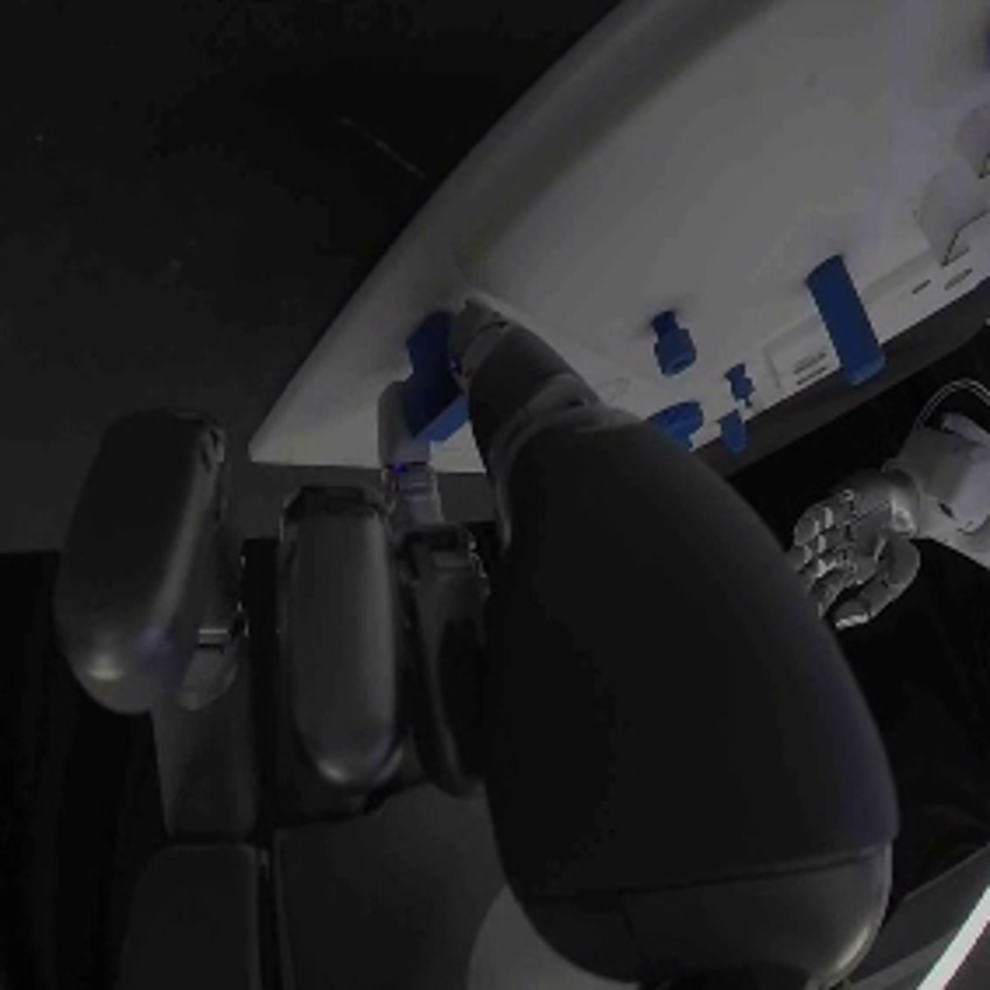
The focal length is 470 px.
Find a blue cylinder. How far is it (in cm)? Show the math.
Location: (830, 285)
Endpoints: (822, 266), (869, 375)
Apparent span = sqrt((869 - 822)^2 + (375 - 266)^2) = 119 px
Actual span ≈ 3.7 cm
Depth = focal length * actual span / apparent span = 470 * 3.7 / 119 = 14.6 cm
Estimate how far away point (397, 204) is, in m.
0.108
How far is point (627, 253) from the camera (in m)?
0.118
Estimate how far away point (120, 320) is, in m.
0.098
